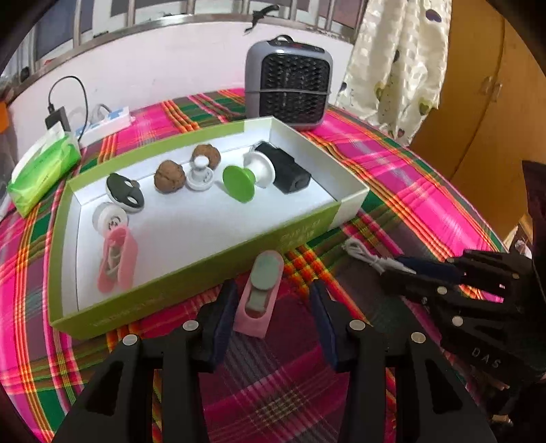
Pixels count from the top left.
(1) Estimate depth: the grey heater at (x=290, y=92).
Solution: 22.0 cm
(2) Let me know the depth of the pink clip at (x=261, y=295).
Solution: 10.8 cm
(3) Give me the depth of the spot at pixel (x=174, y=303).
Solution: 11.0 cm
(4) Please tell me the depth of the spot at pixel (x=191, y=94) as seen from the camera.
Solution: 41.1 cm
